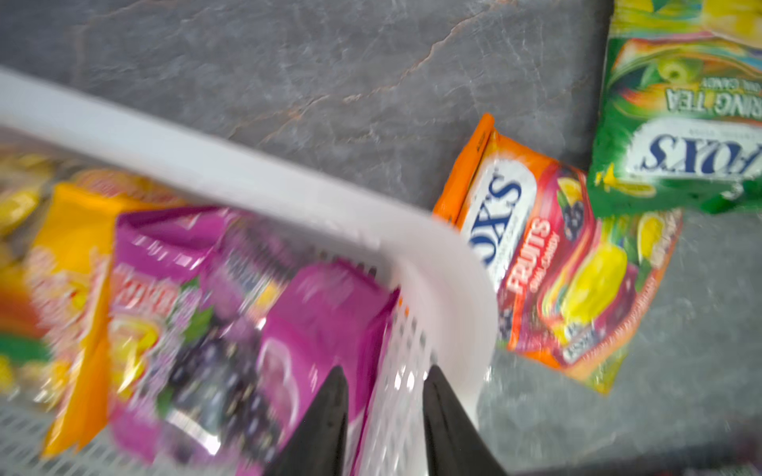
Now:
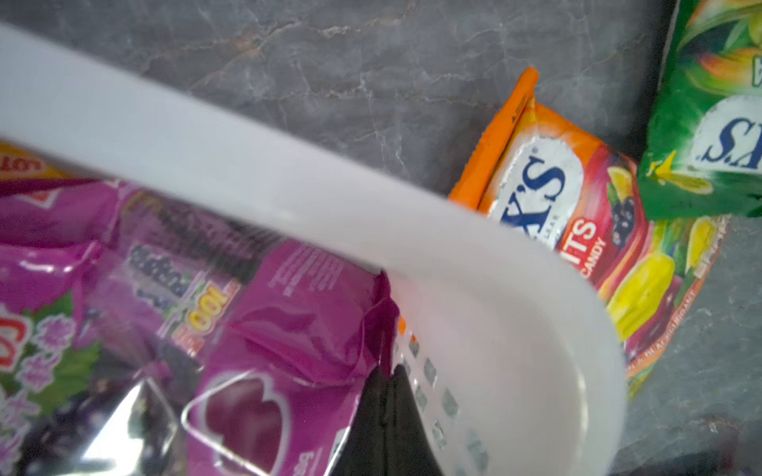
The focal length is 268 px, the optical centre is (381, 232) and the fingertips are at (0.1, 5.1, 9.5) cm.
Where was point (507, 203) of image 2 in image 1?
[478, 210]
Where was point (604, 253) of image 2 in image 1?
[559, 244]
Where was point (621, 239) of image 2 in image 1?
[573, 233]
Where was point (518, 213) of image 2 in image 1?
[487, 216]
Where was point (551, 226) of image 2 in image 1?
[514, 225]
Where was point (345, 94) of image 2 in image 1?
[360, 139]
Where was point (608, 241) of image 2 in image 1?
[562, 235]
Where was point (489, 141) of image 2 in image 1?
[461, 165]
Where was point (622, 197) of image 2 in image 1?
[571, 201]
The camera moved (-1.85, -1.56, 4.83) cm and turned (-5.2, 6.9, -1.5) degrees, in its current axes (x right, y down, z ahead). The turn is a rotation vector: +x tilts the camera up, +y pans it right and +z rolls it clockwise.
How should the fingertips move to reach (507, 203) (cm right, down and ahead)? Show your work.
Same point in image 1: (478, 210)
Lens distortion: small
Without the rotation = (478, 210) rotated by (5.2, -6.9, 1.5) degrees = (445, 189)
Disparity in x = 445 - 507 = -62 px
Pixels from centre = 445 - 381 = 64 px
Depth = (focal length * move right - pixels from centre * move ahead) / disparity = (268 * (-1.85) - 64 * 4.83) / (-62) = (-495.8 - 309.12) / (-62) = -804.92 / (-62) = 13.0 cm
Right of the camera = (x - centre x) * depth / focal length = (507 - 381) * 13.0 / 268 = 6.1 cm
Down from the camera = (y - centre y) * depth / focal length = (203 - 232) * 13.0 / 268 = -1.4 cm
From the fingertips = (right, down, depth) - fingertips = (6.1, -1.4, 13.0) - (0.1, 5.1, 9.5) = (6.0, -6.5, 3.5) cm
Between the fingers? no
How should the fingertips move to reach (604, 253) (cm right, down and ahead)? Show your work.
Same point in image 1: (559, 244)
Lens distortion: small
Without the rotation = (559, 244) rotated by (5.2, -6.9, 1.5) degrees = (516, 224)
Disparity in x = 516 - 604 = -88 px
Pixels from centre = 516 - 381 = 135 px
Depth = (focal length * move right - pixels from centre * move ahead) / disparity = (268 * (-1.85) - 135 * 4.83) / (-88) = (-495.8 - 652.05) / (-88) = -1147.85 / (-88) = 13.0 cm
Right of the camera = (x - centre x) * depth / focal length = (604 - 381) * 13.0 / 268 = 10.8 cm
Down from the camera = (y - centre y) * depth / focal length = (253 - 232) * 13.0 / 268 = 1.0 cm
From the fingertips = (right, down, depth) - fingertips = (10.8, 1.0, 13.0) - (0.1, 5.1, 9.5) = (10.7, -4.1, 3.5) cm
Between the fingers? no
